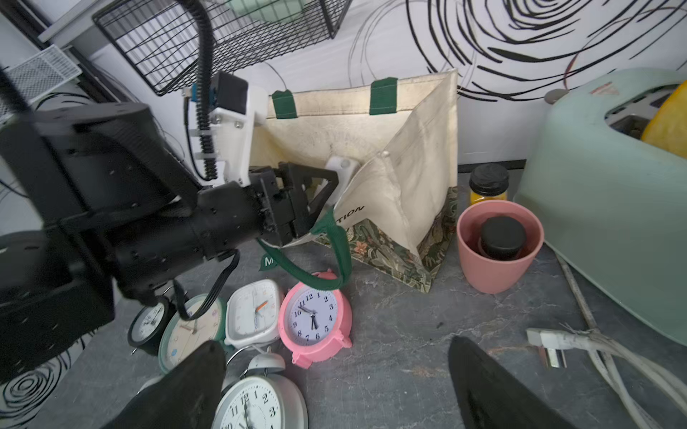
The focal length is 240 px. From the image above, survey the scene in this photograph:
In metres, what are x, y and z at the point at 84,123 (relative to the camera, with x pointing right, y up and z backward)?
(-0.136, 0.045, -0.129)

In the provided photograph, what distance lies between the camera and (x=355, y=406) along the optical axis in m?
0.30

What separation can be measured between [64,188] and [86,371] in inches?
22.86

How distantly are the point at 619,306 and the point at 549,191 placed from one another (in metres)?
0.14

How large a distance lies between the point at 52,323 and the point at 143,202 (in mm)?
79

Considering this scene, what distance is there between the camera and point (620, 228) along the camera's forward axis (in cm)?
22.2

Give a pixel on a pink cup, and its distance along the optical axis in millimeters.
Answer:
(494, 275), 263 millimeters

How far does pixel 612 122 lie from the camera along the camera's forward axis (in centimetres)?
22.7

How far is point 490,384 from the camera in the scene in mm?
74

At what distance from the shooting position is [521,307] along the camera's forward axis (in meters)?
0.30

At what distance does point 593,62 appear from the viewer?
0.32m

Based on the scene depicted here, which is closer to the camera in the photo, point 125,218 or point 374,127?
point 125,218

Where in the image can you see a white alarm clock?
(340, 164)

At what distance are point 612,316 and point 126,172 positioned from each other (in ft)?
1.54

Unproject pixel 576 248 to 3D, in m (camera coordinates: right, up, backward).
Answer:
(0.276, -0.037, -0.275)

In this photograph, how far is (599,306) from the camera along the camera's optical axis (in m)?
0.27

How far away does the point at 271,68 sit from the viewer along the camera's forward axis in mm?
467

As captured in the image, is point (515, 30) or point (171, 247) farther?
point (515, 30)

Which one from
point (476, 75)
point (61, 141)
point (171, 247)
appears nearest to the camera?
point (61, 141)
